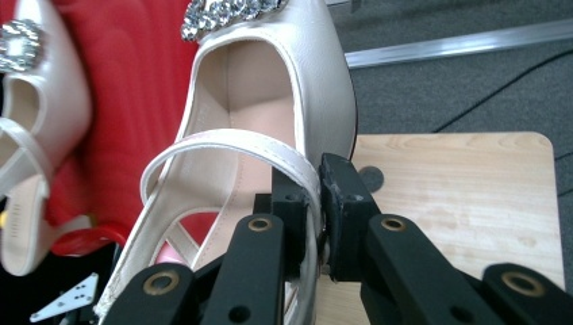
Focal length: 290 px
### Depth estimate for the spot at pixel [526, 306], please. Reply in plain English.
About 5.0 cm from the camera.

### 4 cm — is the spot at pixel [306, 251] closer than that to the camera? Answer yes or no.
No

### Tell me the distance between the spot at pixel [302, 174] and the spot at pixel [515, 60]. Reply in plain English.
Close to 135.4 cm.

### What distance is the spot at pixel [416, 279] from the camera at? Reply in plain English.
Its depth is about 5.4 cm.

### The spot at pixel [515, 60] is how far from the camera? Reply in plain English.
I'd estimate 107.9 cm.

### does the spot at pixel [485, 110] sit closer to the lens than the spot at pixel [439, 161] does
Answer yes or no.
No

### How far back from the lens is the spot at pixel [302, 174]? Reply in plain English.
The camera is 9.1 cm from the spot at pixel [302, 174].

